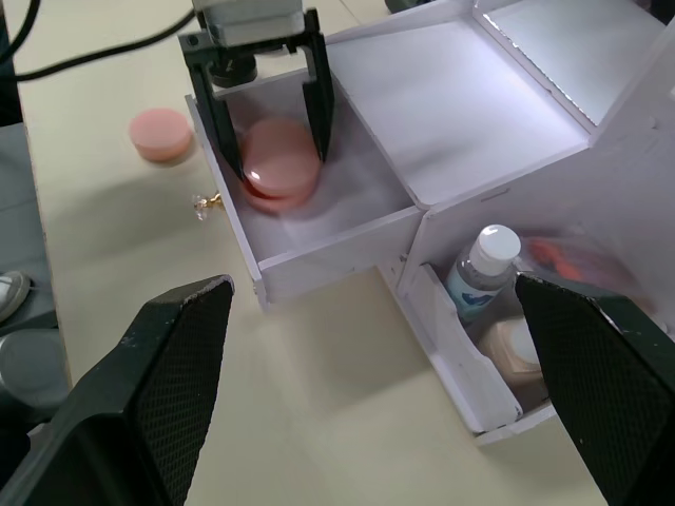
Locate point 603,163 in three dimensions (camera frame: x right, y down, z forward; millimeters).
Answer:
(179, -58, 279)

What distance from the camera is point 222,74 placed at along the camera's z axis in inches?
16.62

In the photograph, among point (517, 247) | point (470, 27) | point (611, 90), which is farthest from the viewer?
point (470, 27)

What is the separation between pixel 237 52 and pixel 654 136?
0.913ft

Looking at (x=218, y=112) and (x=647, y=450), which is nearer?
(x=647, y=450)

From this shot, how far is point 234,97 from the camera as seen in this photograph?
0.282 meters

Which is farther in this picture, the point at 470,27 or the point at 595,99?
the point at 470,27

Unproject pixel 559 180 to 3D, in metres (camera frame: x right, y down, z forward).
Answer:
(0.143, -0.045, 0.268)

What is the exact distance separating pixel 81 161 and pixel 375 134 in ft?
0.966

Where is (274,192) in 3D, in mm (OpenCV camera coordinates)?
(-41, -36, 266)

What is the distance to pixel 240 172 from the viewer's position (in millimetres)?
272

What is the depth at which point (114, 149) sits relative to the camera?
1.297 feet

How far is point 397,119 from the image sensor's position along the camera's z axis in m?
0.261

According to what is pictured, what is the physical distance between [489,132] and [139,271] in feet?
0.914

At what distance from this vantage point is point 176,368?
68 millimetres

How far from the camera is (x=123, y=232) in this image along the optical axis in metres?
0.348

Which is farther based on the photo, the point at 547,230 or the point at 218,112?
the point at 547,230

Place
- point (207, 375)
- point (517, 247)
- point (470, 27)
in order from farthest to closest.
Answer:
point (470, 27) → point (517, 247) → point (207, 375)

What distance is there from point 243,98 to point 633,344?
275mm

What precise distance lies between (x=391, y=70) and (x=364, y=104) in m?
0.043

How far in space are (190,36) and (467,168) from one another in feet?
0.579

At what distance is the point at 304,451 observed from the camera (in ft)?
0.887

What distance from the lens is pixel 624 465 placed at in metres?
0.065
